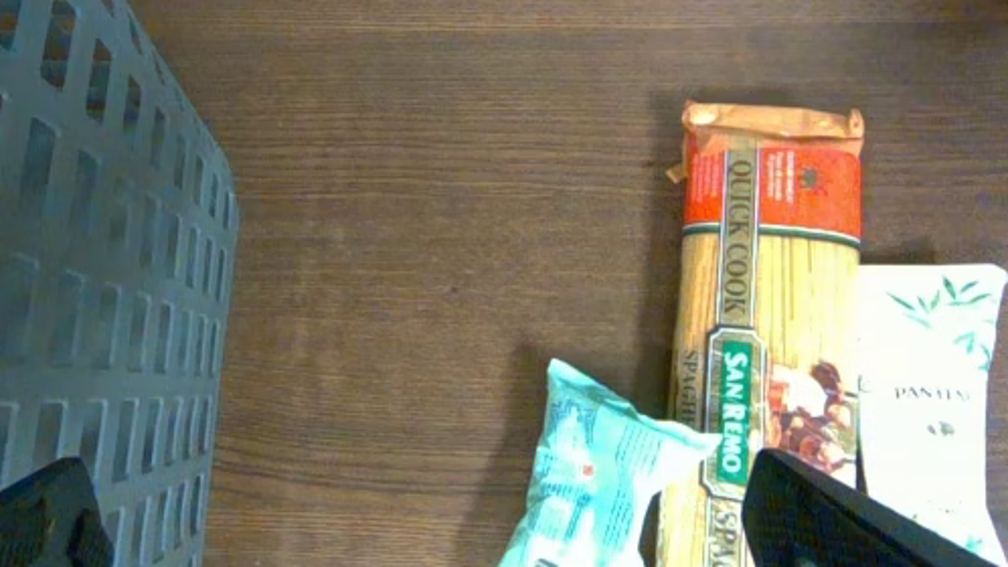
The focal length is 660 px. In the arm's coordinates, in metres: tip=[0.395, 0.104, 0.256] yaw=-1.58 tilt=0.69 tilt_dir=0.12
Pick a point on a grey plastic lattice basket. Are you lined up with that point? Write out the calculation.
Grey plastic lattice basket: pixel (33, 329)
Spot straight below the gripper: (474, 435)
Error right in the image ≈ -0.106 m
Error up in the image ≈ 0.031 m
Image right, in the arm's axes = (cos(yaw), sin(yaw)) = (cos(-1.58), sin(-1.58)) = (-0.009, -1.000)
Image up, in the arm's axes = (-sin(yaw), cos(yaw)) = (1.000, -0.009)
Move = error right × image right + error up × image up = -0.106 × (-0.009, -1.000) + 0.031 × (1.000, -0.009) = (0.032, 0.106) m
Target = tip + move = (0.395, 0.104) + (0.032, 0.106) = (0.427, 0.210) m
Distance to move = √(0.032² + 0.106²) = 0.111 m
Lined up (within 0.02 m)? 0.111 ≥ 0.02, so no
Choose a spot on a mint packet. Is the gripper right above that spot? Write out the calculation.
Mint packet: pixel (614, 452)
Spot straight below the gripper: (474, 435)
Error right in the image ≈ 0.067 m
Error up in the image ≈ -0.005 m
Image right, in the arm's axes = (cos(yaw), sin(yaw)) = (cos(-1.58), sin(-1.58)) = (-0.009, -1.000)
Image up, in the arm's axes = (-sin(yaw), cos(yaw)) = (1.000, -0.009)
Move = error right × image right + error up × image up = 0.067 × (-0.009, -1.000) + (-0.005) × (1.000, -0.009) = (-0.006, -0.067) m
Target = tip + move = (0.395, 0.104) + (-0.006, -0.067) = (0.389, 0.037) m
Distance to move = √((-0.006)² + (-0.067)²) = 0.067 m
Lined up (within 0.02 m)? 0.067 ≥ 0.02, so no
